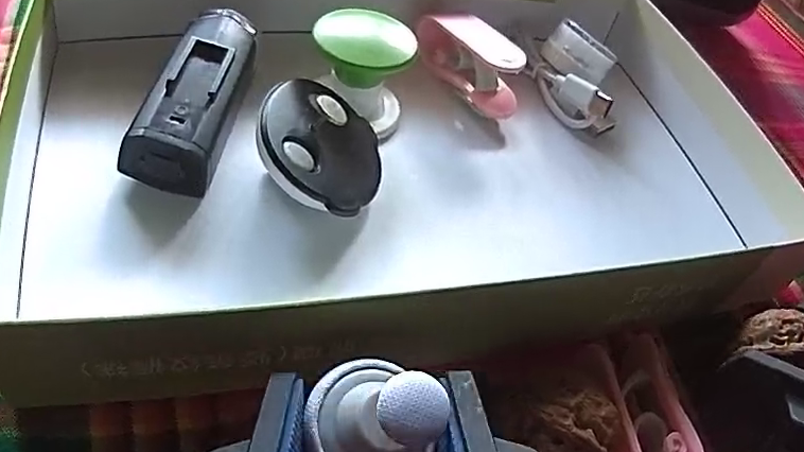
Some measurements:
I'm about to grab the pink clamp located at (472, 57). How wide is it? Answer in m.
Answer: Around 0.03 m, I'd say.
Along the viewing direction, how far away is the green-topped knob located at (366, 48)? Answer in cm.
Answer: Roughly 19 cm.
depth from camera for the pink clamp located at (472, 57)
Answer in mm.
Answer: About 223 mm from the camera.
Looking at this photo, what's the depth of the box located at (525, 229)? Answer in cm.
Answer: About 20 cm.
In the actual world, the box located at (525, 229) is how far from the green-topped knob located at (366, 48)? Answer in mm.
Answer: 73 mm
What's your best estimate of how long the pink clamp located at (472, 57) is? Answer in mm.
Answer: That's around 44 mm.
